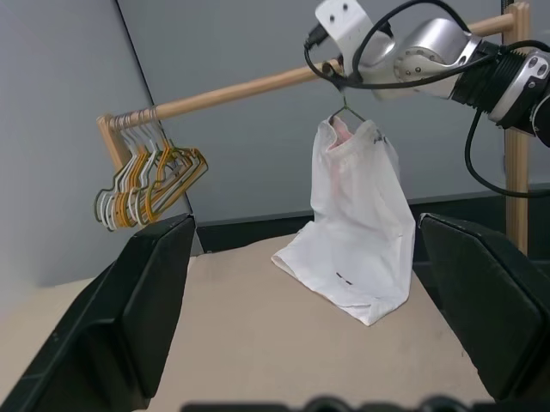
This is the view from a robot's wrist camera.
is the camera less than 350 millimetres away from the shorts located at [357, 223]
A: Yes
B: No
B
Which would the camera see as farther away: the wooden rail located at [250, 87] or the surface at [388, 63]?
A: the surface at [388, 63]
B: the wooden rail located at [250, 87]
B
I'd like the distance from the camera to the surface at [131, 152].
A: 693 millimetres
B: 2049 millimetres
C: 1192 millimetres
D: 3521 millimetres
A
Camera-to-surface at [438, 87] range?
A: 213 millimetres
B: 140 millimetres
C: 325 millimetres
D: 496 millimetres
C
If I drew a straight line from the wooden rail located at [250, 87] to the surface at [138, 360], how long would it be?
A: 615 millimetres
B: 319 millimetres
A
